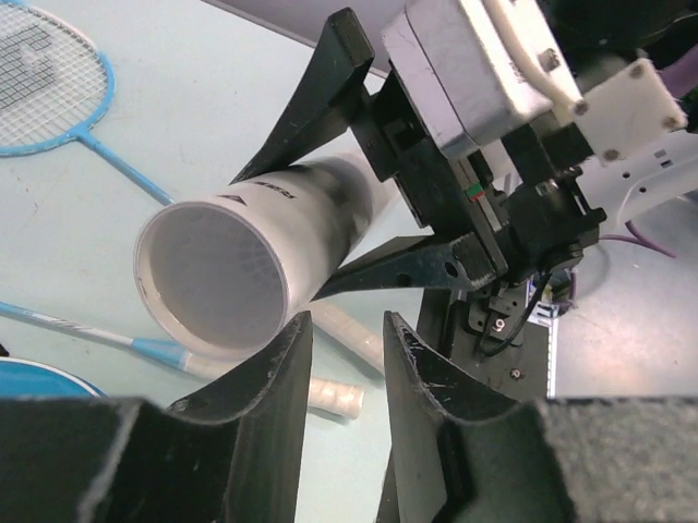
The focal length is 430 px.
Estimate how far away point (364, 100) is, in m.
0.203
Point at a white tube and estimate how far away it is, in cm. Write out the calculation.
Pixel: (233, 260)
Endpoints: (217, 194), (315, 293)
Span in pixels = sqrt((315 - 217)^2 + (293 - 194)^2) = 139 px
Actual span ≈ 5.8 cm
Depth = focal length * actual span / span in pixels = 430 * 5.8 / 139 = 17.9 cm
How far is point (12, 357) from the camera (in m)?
0.324
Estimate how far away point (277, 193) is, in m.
0.183
